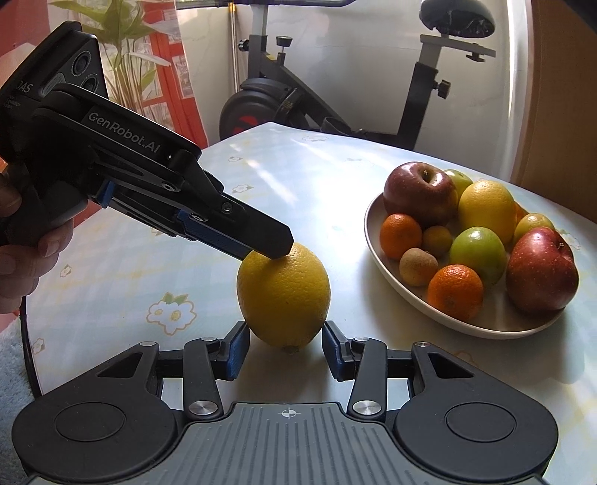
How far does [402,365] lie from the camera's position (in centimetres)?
8.2

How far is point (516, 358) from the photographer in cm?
13.7

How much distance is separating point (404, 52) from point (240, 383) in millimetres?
1096

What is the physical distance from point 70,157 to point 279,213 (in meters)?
0.225

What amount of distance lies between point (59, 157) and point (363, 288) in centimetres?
21.1

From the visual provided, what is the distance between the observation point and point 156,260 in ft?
0.869

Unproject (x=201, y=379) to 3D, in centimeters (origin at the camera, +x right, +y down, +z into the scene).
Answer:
(-2.3, 3.3, 7.0)

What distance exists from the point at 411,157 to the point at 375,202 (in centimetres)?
20.7

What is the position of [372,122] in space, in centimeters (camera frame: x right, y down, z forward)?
(35.1, -56.1, 98.8)

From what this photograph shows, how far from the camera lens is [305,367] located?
16.7 centimetres

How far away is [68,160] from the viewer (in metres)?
0.090

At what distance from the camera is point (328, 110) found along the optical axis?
0.788 metres

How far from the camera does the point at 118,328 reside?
0.205 metres

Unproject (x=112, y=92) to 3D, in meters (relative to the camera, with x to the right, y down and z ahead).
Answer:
(-0.453, -0.445, 0.528)

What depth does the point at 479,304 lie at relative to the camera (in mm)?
143

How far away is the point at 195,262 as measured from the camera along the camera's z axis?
0.254 meters

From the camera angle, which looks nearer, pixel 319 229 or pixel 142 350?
pixel 142 350

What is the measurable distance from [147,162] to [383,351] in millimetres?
106

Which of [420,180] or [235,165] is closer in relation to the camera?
[420,180]

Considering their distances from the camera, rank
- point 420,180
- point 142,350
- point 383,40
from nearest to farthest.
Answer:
point 142,350 < point 420,180 < point 383,40

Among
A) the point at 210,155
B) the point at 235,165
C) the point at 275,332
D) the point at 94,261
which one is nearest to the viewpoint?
the point at 275,332

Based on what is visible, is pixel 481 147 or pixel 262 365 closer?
pixel 262 365

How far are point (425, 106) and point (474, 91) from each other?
1.054 feet
